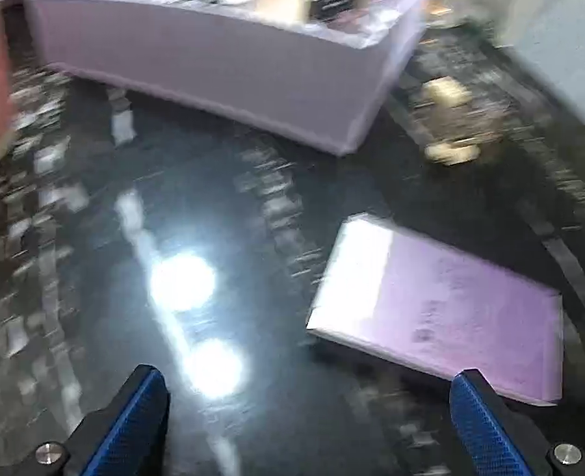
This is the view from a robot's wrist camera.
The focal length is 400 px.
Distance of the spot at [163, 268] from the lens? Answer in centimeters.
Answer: The spot at [163, 268] sits about 14.7 cm away.
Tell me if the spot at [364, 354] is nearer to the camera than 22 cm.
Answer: Yes.
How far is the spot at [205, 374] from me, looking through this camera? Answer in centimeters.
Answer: Depth: 12.4 cm.
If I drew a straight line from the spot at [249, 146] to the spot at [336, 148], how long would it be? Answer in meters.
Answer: Roughly 0.042 m.
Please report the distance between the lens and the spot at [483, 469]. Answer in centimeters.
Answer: I'd say 8.1 cm.
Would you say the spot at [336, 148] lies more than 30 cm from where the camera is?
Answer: No.
